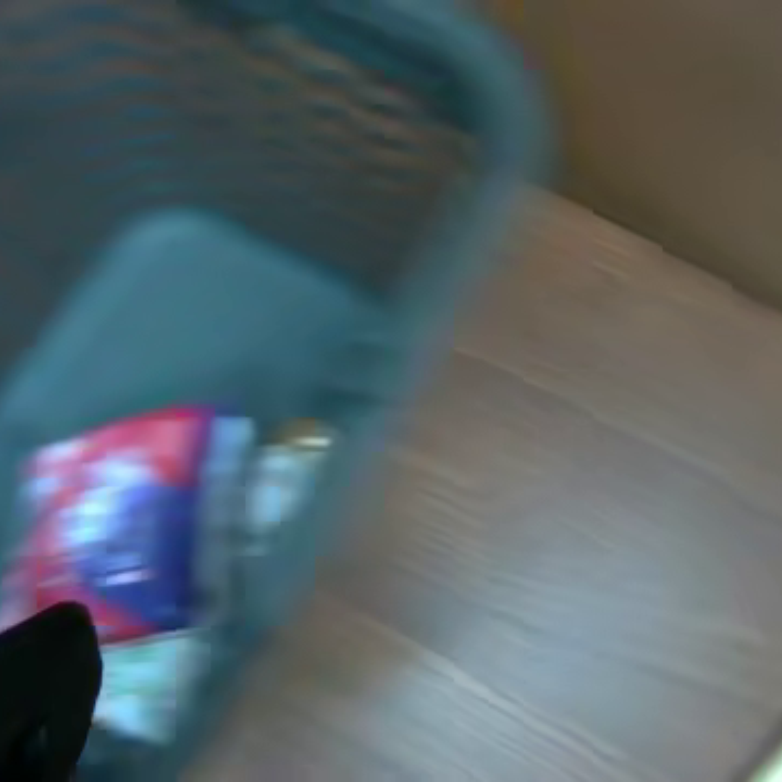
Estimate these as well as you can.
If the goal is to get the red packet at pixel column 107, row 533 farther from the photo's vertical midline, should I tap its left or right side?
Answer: Right
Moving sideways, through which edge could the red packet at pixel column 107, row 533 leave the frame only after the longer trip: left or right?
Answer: Right
